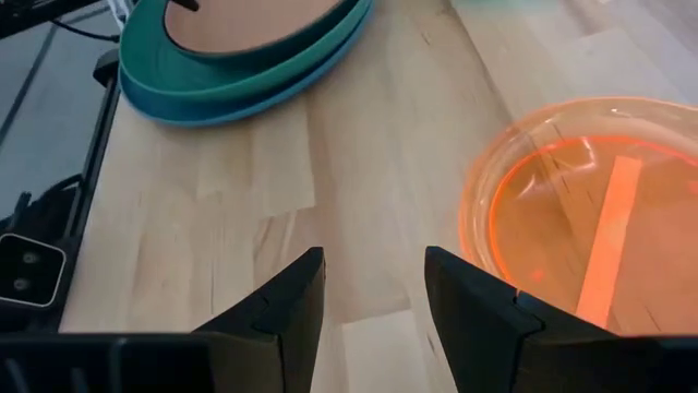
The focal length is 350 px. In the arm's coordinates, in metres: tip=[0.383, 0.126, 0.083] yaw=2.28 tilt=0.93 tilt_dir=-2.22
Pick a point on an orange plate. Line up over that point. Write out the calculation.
Orange plate: at (545, 240)
Spot straight below the gripper: (413, 321)
Gap right in the picture ≈ 0.074 m
Gap up in the picture ≈ 0.037 m
Picture right, in the arm's axes = (cos(yaw), sin(yaw)) = (cos(2.28), sin(2.28)) = (-0.651, 0.759)
Picture up, in the arm's axes = (-sin(yaw), cos(yaw)) = (-0.759, -0.651)
Move = gap right * picture right + gap up * picture up = 0.074 * (-0.651, 0.759) + 0.037 * (-0.759, -0.651) = (-0.076, 0.032) m
Goal = tip + move = (0.383, 0.126) + (-0.076, 0.032) = (0.307, 0.158) m
Distance to move = sqrt((-0.076)^2 + 0.032^2) = 0.082 m
Lined up before the move (within 0.02 m)? 0.082 >= 0.02, so no
